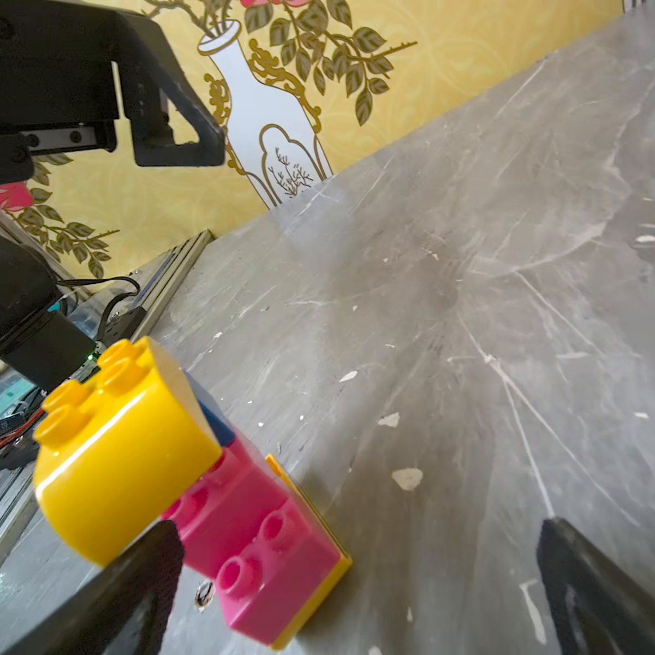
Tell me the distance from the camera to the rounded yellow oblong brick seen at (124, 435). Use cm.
8.1 cm

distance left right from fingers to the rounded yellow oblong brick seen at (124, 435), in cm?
5.1 cm left

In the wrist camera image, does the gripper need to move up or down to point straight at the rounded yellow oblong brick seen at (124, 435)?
Up

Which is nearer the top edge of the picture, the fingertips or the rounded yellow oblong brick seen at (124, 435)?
The rounded yellow oblong brick seen at (124, 435)

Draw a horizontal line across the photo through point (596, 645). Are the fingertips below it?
No

